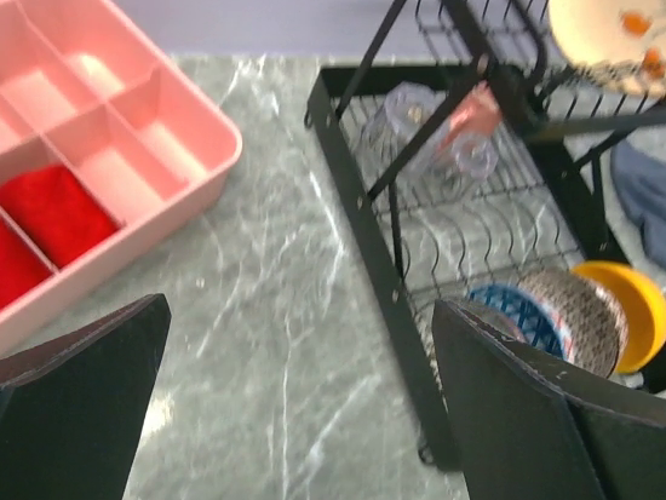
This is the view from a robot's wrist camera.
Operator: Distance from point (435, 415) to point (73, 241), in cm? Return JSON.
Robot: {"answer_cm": 31.7}
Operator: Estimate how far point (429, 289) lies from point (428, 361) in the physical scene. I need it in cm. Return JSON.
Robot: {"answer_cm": 12.9}
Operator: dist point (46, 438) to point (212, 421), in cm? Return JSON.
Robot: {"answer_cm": 32.6}
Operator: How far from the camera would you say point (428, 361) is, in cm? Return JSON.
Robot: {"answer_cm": 38.8}
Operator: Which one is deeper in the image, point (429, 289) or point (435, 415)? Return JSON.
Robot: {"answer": "point (429, 289)"}
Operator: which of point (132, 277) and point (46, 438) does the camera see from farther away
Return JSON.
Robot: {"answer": "point (132, 277)"}
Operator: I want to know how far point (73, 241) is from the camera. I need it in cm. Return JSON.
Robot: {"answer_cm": 34.7}
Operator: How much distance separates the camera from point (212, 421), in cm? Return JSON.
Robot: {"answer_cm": 38.6}
